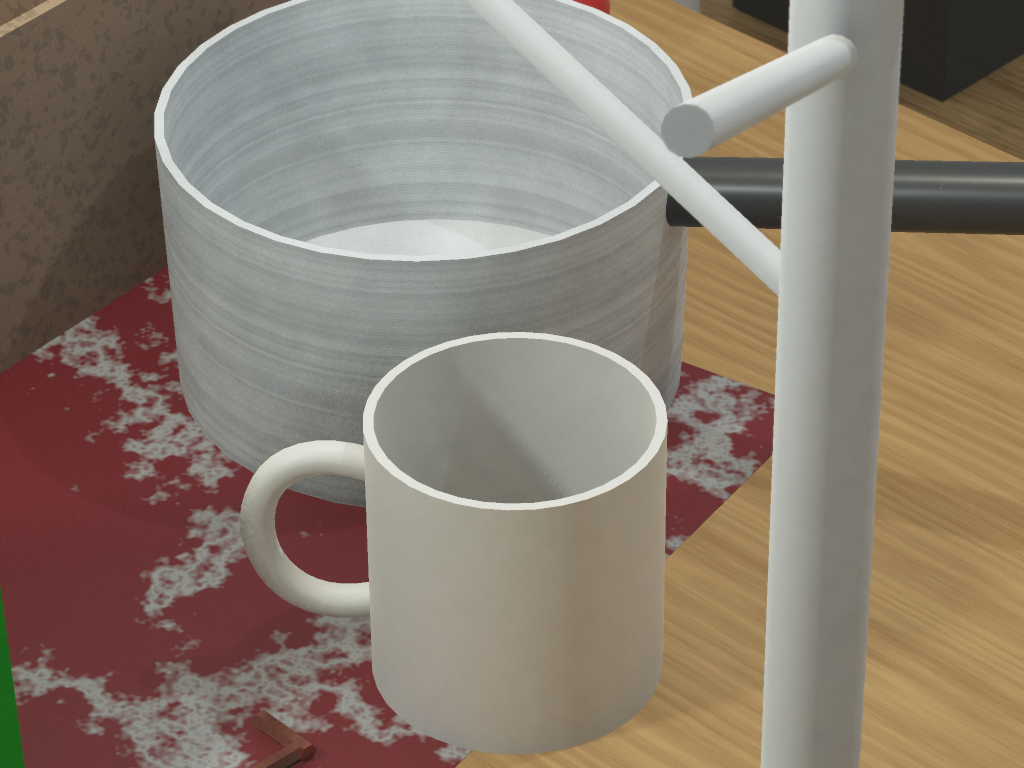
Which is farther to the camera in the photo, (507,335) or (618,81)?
(618,81)

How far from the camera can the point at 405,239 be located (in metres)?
1.309

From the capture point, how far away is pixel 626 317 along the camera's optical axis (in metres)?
1.179

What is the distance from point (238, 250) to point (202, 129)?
0.101 m

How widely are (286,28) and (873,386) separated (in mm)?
537

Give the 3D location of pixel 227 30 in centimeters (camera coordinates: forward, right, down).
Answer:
(124.5, -9.3, -11.5)

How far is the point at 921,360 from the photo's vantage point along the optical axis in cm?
125.5

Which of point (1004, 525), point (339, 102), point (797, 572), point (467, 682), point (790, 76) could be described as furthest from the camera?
point (339, 102)

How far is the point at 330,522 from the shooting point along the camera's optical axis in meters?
1.185

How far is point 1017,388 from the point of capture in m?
1.241

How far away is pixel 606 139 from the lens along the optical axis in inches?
50.09

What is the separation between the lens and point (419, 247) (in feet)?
4.281

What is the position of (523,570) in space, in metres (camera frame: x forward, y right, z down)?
(1.057, 0.003, 0.052)

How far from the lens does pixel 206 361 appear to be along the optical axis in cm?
120.1

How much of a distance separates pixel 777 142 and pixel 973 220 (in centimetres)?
23.5

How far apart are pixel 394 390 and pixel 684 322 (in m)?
0.199

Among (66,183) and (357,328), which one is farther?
(66,183)

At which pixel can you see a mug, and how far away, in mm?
[491,578], 1059 mm
